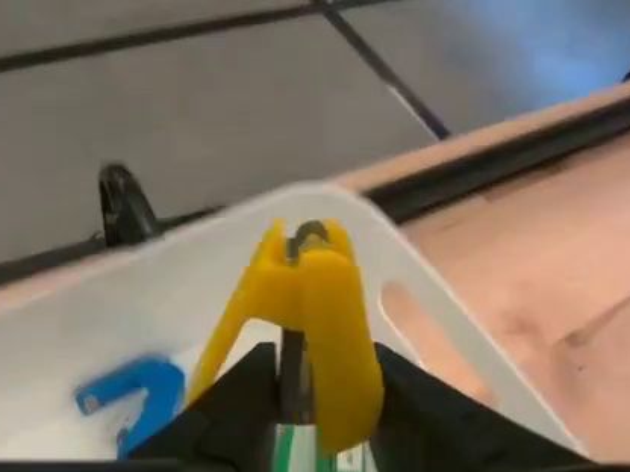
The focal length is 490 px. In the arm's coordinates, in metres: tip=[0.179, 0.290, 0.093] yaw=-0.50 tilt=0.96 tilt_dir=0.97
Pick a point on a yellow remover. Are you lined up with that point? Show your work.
Yellow remover: at (302, 341)
Where the gripper would land, going straight down: (322, 362)
Offset right in the image: about -0.008 m
Offset up in the image: about -0.006 m, after correcting for the viewing angle (in raw pixels, the point is above the landing spot)
Image right, in the arm's axes = (cos(yaw), sin(yaw)) = (cos(-0.50), sin(-0.50)) = (0.878, -0.479)
Image up, in the arm's axes = (-sin(yaw), cos(yaw)) = (0.479, 0.878)
Move = offset right * image right + offset up * image up = -0.008 * (0.878, -0.479) + (-0.006) * (0.479, 0.878) = (-0.010, -0.001) m
New position = tip + move = (0.179, 0.290) + (-0.010, -0.001) = (0.169, 0.289) m
Distance to move = sqrt((-0.010)^2 + (-0.001)^2) = 0.010 m
Lined up (within 0.02 m)? 0.010 < 0.02, so yes
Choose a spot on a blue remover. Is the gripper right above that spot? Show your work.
Blue remover: at (150, 385)
Where the gripper would land, going straight down: (322, 362)
Offset right in the image: about -0.047 m
Offset up in the image: about 0.027 m, after correcting for the viewing angle (in raw pixels, the point is below the landing spot)
Image right, in the arm's axes = (cos(yaw), sin(yaw)) = (cos(-0.50), sin(-0.50)) = (0.878, -0.479)
Image up, in the arm's axes = (-sin(yaw), cos(yaw)) = (0.479, 0.878)
Move = offset right * image right + offset up * image up = -0.047 * (0.878, -0.479) + 0.027 * (0.479, 0.878) = (-0.028, 0.046) m
New position = tip + move = (0.179, 0.290) + (-0.028, 0.046) = (0.151, 0.336) m
Distance to move = sqrt((-0.028)^2 + 0.046^2) = 0.054 m
Lined up (within 0.02 m)? 0.054 >= 0.02, so no
